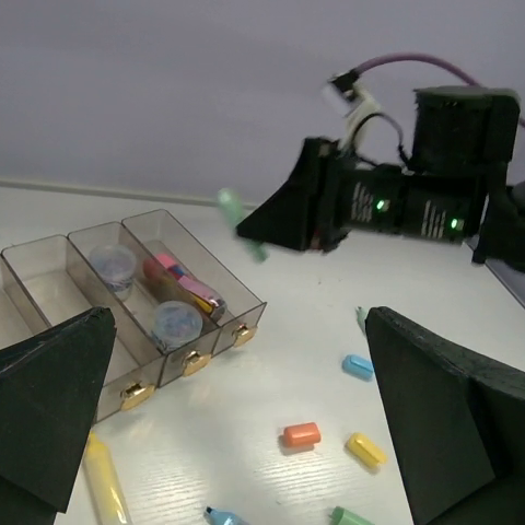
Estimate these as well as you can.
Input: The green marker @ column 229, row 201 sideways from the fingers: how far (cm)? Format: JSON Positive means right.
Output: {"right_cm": -2.0}
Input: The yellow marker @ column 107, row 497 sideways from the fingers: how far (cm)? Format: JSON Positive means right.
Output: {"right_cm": -12.9}
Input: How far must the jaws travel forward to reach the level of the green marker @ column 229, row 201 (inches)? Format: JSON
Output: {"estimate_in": 9.3}
